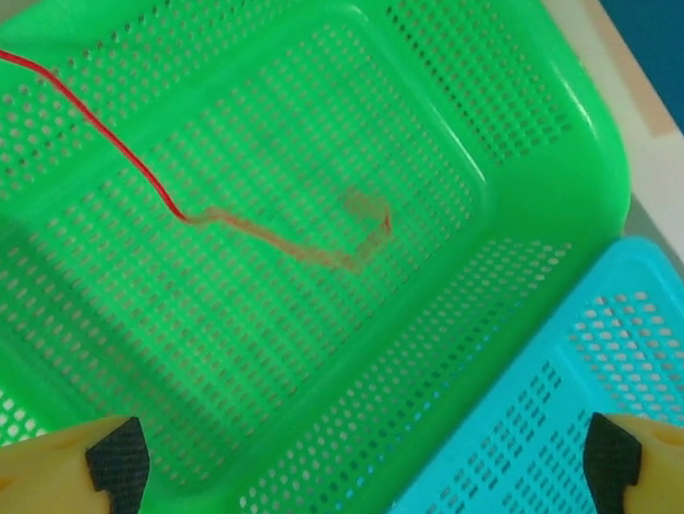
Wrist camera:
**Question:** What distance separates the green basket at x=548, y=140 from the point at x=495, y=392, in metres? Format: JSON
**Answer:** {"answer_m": 0.168}

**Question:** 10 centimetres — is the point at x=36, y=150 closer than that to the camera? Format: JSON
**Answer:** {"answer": false}

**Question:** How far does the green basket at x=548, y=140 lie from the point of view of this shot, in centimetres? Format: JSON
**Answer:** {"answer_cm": 31.3}

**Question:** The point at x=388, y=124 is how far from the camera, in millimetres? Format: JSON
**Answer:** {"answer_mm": 340}

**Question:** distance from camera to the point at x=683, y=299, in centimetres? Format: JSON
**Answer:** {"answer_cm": 28.8}

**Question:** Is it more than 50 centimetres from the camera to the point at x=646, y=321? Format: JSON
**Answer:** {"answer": false}

